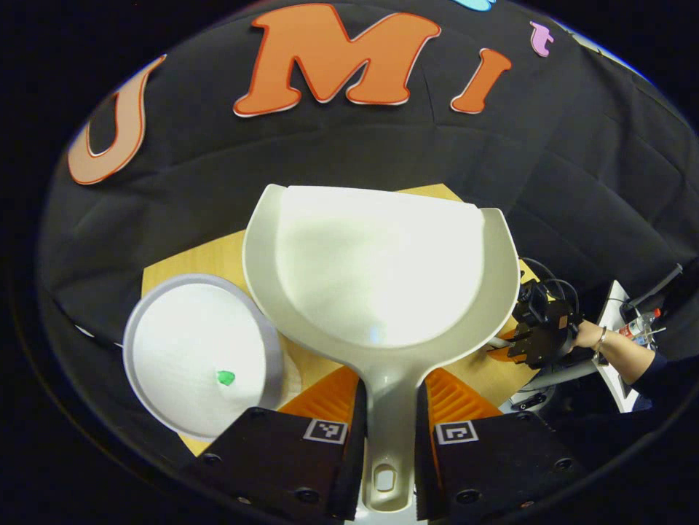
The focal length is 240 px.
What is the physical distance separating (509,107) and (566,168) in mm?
406

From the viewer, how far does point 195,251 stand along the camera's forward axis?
1.859 ft

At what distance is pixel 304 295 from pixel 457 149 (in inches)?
26.75

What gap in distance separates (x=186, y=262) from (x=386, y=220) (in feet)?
2.030

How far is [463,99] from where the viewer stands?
0.388 m

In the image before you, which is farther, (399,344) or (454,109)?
(454,109)

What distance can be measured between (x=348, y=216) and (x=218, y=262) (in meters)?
0.517

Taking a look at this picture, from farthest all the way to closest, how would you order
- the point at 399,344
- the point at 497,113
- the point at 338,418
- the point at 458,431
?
1. the point at 497,113
2. the point at 399,344
3. the point at 338,418
4. the point at 458,431

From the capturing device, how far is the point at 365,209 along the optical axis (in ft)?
0.557

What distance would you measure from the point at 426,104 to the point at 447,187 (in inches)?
15.60

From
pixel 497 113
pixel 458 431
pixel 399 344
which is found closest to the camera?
pixel 458 431

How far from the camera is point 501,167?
2.157 feet

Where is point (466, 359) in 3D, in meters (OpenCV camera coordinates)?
(0.253, 0.247, 0.430)

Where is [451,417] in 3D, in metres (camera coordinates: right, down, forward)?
(0.038, 0.073, 0.069)

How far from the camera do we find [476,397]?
0.258 feet

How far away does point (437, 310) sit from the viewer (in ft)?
0.488

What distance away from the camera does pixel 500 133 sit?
49.3 cm

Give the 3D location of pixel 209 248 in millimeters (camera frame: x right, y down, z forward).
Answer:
(-401, -46, 576)

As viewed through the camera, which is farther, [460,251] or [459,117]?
[459,117]

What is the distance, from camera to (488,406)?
6.9 centimetres

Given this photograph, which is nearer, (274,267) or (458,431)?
(458,431)

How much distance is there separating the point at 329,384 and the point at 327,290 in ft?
0.235

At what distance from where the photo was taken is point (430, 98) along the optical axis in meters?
0.399
